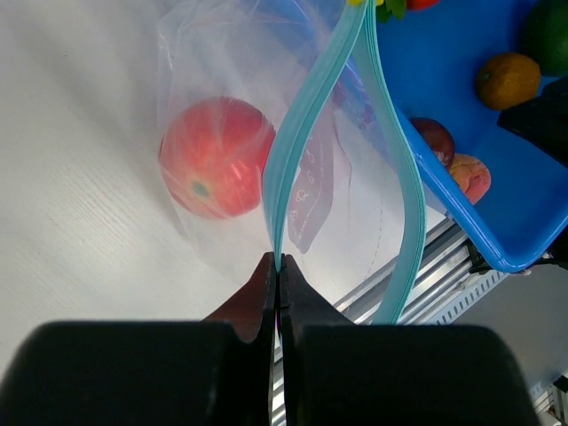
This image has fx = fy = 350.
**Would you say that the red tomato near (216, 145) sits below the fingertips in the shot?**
No.

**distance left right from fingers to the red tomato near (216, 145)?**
Left: 4.2cm.

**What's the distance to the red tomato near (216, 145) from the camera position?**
21.5cm.

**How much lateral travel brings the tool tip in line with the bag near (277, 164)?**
Left: 0.1cm.

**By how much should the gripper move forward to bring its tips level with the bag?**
1.5cm.

